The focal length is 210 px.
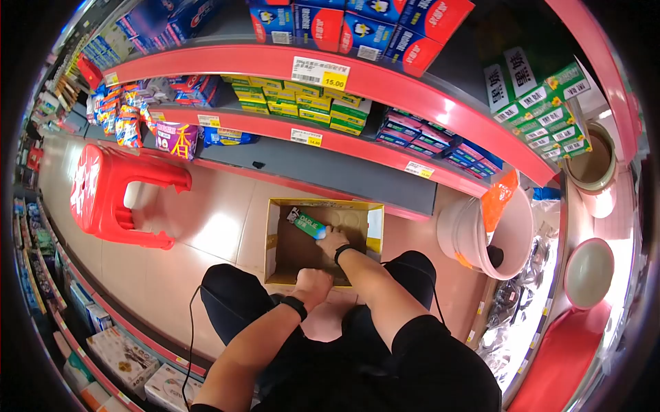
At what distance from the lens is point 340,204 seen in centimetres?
63.2

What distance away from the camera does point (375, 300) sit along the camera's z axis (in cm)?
35.2

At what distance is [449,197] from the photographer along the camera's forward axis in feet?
2.455

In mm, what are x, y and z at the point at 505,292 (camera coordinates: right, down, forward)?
(745, 372, 630)

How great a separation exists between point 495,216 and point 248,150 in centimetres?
76.5

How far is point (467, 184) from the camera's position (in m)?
0.416

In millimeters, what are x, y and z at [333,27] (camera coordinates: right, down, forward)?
(-1, -161, 138)

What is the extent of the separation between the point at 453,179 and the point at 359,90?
1.083 feet

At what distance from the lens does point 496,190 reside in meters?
0.411

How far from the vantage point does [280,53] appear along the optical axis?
175 millimetres

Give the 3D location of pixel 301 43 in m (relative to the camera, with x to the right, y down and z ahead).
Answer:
(-0.033, -0.164, 0.163)

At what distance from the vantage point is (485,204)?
440 millimetres

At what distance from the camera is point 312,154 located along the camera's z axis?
0.650 meters

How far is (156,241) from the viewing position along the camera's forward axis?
673 millimetres

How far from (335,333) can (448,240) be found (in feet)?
1.896
